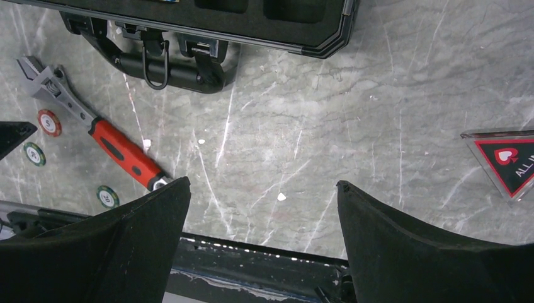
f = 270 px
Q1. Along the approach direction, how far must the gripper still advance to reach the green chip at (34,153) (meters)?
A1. 0.182 meters

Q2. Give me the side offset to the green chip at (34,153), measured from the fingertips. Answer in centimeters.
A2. Left: 36.1 centimeters

